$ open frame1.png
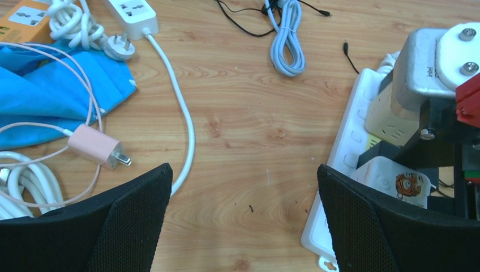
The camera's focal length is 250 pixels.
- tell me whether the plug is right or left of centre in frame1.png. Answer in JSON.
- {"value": "left"}
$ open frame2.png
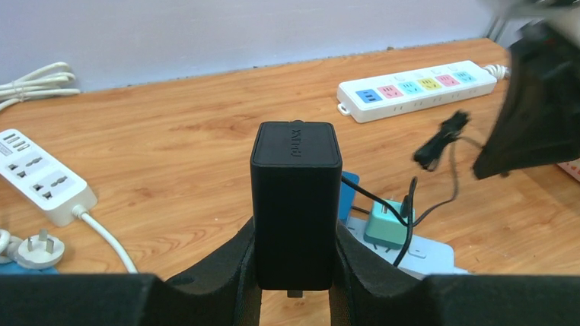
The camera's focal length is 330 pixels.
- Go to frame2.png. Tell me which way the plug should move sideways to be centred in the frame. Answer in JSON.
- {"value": "right"}
